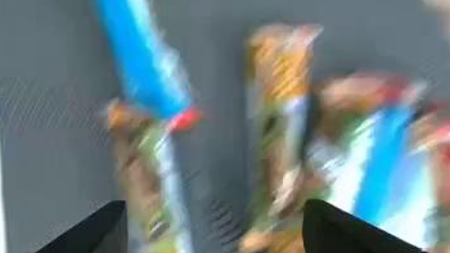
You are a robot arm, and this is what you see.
Q: Trimming one side off the image so that the blue bar located at <131, 28> is cut out, which side goes, the right or left?
A: left
Q: To retreat from the blue bar located at <131, 28>, should a gripper at the image's centre head right or left in the picture?
A: right
